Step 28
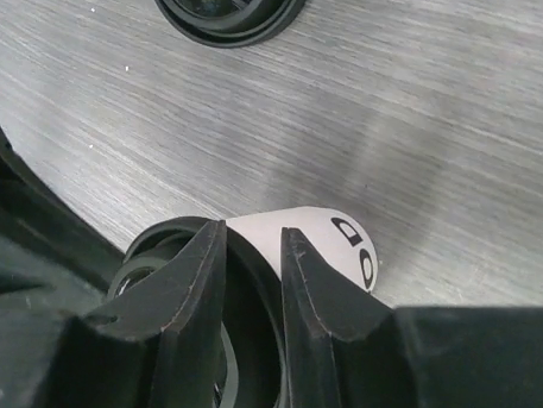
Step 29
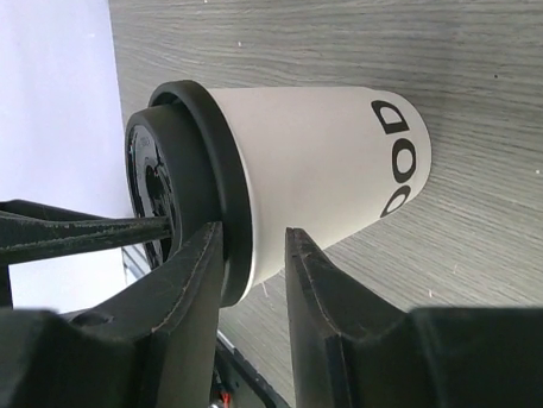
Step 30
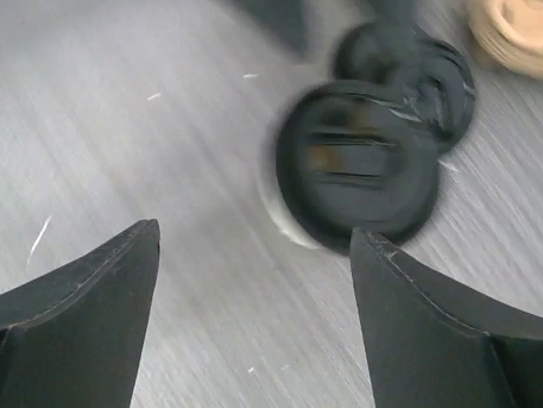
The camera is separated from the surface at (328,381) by 31.8 cm.
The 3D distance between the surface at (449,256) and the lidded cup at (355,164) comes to 16.5 cm.
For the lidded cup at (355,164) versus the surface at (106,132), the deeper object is the surface at (106,132).
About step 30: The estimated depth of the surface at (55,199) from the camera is 31.6 cm.
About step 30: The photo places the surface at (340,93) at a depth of 22.6 cm.
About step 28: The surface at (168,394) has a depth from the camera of 6.5 cm.
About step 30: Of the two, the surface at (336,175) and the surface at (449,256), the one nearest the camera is the surface at (336,175).
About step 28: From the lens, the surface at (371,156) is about 24.2 cm away.
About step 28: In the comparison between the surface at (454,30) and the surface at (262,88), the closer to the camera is the surface at (454,30).
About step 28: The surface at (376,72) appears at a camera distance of 23.3 cm.
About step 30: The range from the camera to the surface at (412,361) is 9.0 cm.
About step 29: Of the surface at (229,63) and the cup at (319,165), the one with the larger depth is the surface at (229,63).
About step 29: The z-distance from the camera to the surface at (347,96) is 19.8 cm.
